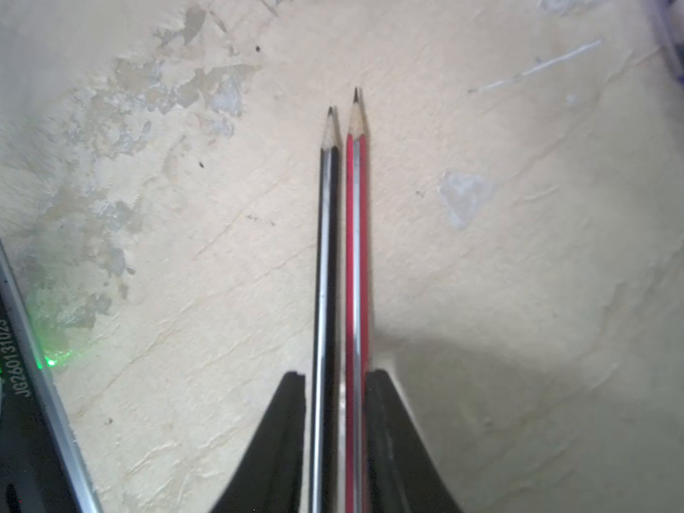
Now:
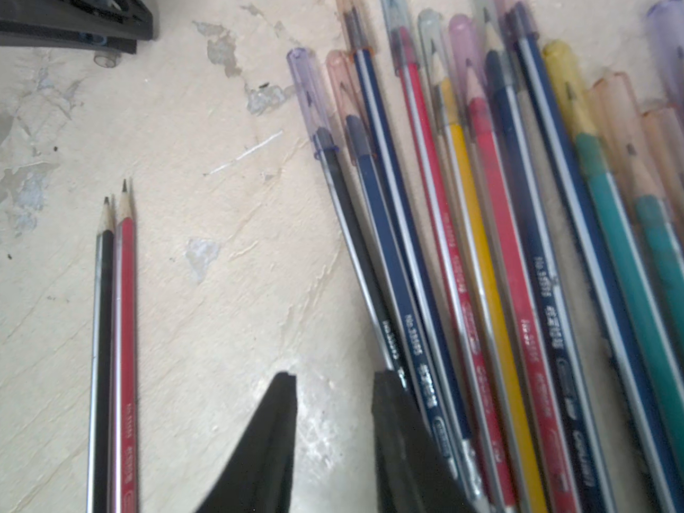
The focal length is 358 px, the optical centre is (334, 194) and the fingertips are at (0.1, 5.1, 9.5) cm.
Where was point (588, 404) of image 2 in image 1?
out of view
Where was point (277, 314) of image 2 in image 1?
[594, 289]
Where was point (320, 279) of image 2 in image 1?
[675, 251]
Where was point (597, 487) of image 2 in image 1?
out of view
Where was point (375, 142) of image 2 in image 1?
out of view
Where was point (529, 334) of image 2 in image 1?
out of view
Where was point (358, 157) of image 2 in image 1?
out of view
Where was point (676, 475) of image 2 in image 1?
out of view
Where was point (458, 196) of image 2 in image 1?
out of view
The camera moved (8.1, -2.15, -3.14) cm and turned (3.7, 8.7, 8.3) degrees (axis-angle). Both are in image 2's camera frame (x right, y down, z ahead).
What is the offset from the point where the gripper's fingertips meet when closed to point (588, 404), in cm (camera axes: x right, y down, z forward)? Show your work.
Match in image 1: out of view, so can't triangulate
Depth ≈ 10.1 cm
Right of the camera ≈ 7.2 cm
Down from the camera ≈ 5.5 cm
Offset = (right, down, depth) - fingertips = (7.2, 5.5, 10.1) - (0.1, 5.1, 9.5) = (7.1, 0.4, 0.6) cm
Between the fingers? no
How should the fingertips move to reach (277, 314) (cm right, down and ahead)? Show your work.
Match in image 1: (594, 289)
Lens distortion: small
Corrected for the turn = (594, 289) rotated by (-3.7, -8.7, -8.3) degrees = (533, 272)
Disparity in x = 533 - 277 = 256 px
Pixels from centre = 533 - 334 = 199 px
Depth = (focal length * move right - pixels from centre * move ahead) / disparity = (358 * 8.1 - 199 * (-3.14)) / 256 = (2899.8 - (-624.86)) / 256 = 3524.66 / 256 = 13.8 cm
Right of the camera ≈ -2.2 cm
Down from the camera ≈ 4.3 cm
Offset = (right, down, depth) - fingertips = (-2.2, 4.3, 13.8) - (0.1, 5.1, 9.5) = (-2.3, -0.8, 4.3) cm
Between the fingers? no
